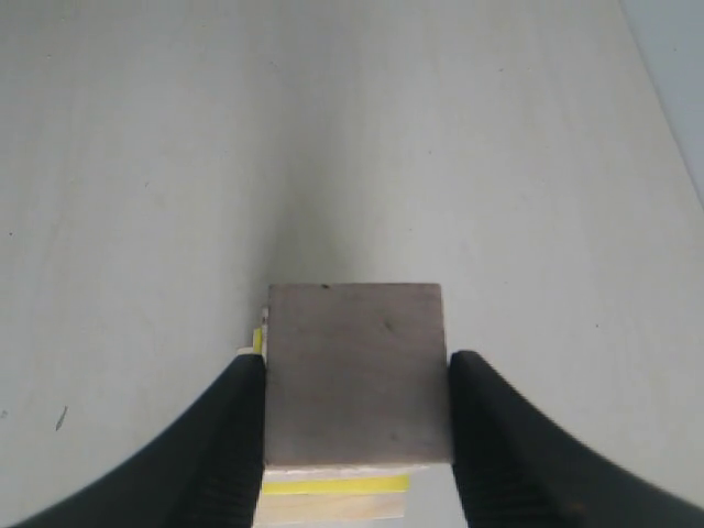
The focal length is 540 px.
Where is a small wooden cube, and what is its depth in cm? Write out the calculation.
Location: (358, 356)
Endpoints: (355, 284), (358, 465)
Span in pixels = sqrt((358 - 355)^2 + (465 - 284)^2) = 181 px
Real span: about 3.7 cm
Depth = focal length * real span / span in pixels = 540 * 3.7 / 181 = 11.0 cm
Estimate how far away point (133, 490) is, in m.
0.069
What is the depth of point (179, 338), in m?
0.353
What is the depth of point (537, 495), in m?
0.068
